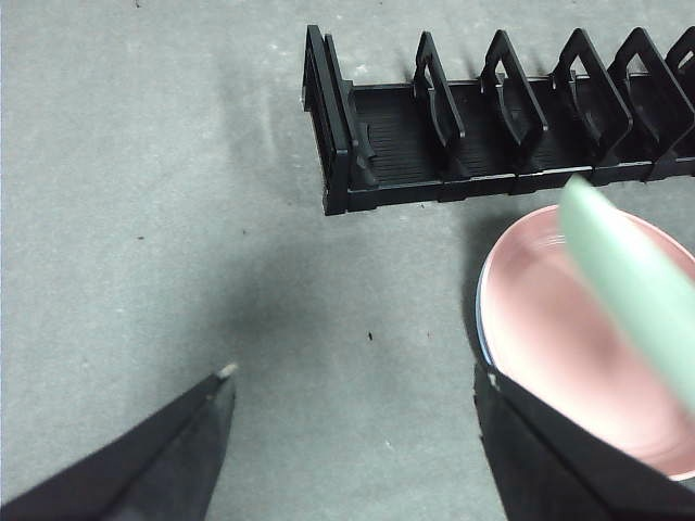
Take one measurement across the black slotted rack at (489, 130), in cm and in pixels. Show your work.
Actual size ~ 12.9 cm
Opposite edges: (497, 30), (497, 193)
Apparent size = 193 - 30 = 163 px
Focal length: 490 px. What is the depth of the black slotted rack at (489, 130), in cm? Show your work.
Depth = focal length * actual size / apparent size = 490 * 12.9 / 163 = 38.8 cm
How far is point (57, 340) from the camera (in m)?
0.32
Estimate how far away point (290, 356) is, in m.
0.34
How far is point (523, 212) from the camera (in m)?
0.42
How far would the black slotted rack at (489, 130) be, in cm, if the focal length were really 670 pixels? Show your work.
Depth = focal length * actual size / apparent size = 670 * 12.9 / 163 = 53.0 cm
